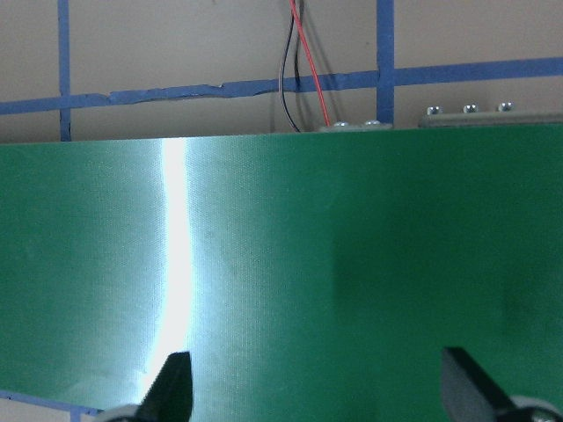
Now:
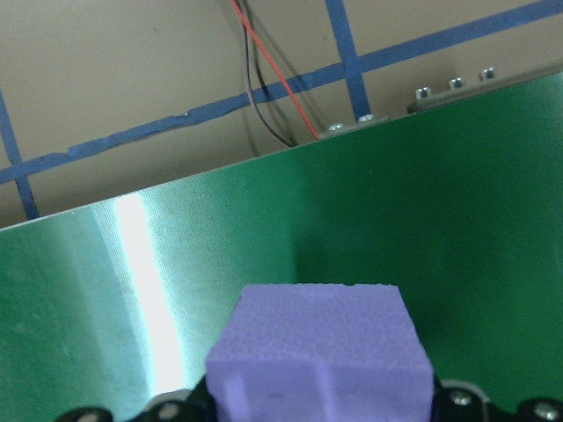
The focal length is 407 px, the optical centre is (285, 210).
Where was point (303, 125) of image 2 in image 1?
[324, 122]
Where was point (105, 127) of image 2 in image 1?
[146, 80]
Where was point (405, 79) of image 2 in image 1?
[436, 102]
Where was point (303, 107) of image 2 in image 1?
[327, 105]
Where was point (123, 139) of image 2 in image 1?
[159, 96]
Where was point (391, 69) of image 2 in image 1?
[424, 89]
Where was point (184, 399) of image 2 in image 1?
on the gripper
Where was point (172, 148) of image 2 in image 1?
[200, 114]
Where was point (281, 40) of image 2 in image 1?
[325, 36]
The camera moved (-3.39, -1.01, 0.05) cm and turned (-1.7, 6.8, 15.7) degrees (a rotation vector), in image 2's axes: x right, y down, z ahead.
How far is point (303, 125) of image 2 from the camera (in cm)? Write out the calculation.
In image 1: (324, 122)
Lens distortion: small
Corrected for the turn = (324, 122) rotated by (1.7, -6.8, -15.7) degrees = (249, 109)
Disparity in x = 249 − 303 = -54 px
Pixels from centre = 249 − 285 = -36 px
Depth = (focal length × move right − pixels from centre × move ahead) / disparity = (407 × (-3.39) − (-36) × 0.05) / (-54) = (-1379.73 − (-1.8)) / (-54) = -1377.93 / (-54) = 25.5 cm
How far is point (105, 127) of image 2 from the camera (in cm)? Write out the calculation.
In image 1: (146, 80)
Lens distortion: small
Corrected for the turn = (146, 80) rotated by (1.7, -6.8, -15.7) degrees = (54, 111)
Disparity in x = 54 − 105 = -51 px
Pixels from centre = 54 − 285 = -231 px
Depth = (focal length × move right − pixels from centre × move ahead) / disparity = (407 × (-3.39) − (-231) × 0.05) / (-51) = (-1379.73 − (-11.55)) / (-51) = -1368.18 / (-51) = 26.8 cm
